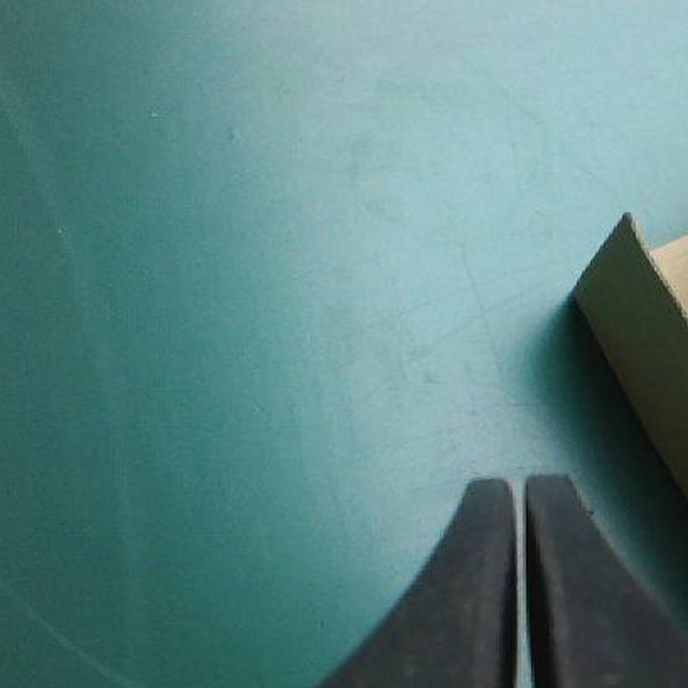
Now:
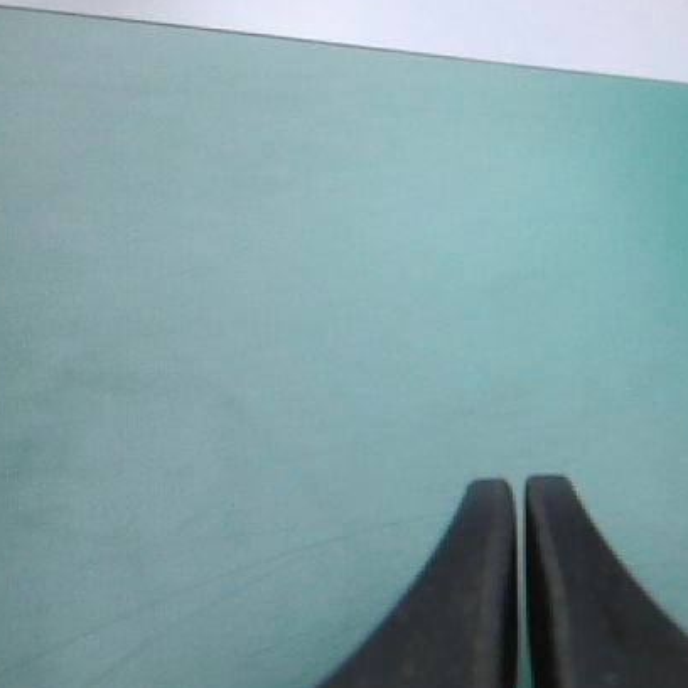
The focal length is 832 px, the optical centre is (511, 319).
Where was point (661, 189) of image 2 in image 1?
out of view
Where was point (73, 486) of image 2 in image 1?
[403, 181]
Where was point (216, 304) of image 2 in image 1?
[507, 9]
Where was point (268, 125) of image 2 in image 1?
out of view
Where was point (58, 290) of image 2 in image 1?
[367, 6]
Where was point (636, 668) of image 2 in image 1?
on the gripper
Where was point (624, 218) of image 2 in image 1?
out of view
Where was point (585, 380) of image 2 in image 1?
out of view
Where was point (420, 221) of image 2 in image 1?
out of view
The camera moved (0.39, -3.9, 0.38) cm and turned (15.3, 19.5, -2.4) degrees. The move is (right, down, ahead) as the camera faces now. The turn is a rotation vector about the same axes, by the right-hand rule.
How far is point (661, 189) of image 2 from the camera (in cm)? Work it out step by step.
Same point in image 1: out of view, so can't triangulate
Depth ≈ 69.8 cm
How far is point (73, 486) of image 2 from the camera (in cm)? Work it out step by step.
Same point in image 1: (403, 181)
Lens distortion: small
Without the rotation = (403, 181) rotated by (-15.3, -19.5, 2.4) degrees = (92, 393)
Shift in y = 393 − 486 = -93 px
Pixels from centre = 393 − 319 = 74 px
Depth = (focal length × move down − pixels from centre × move ahead) ÷ shift = (832 × (-3.9) − 74 × 0.38) ÷ (-93) = (-3244.8 − 28.12) ÷ (-93) = -3272.92 ÷ (-93) = 35.2 cm
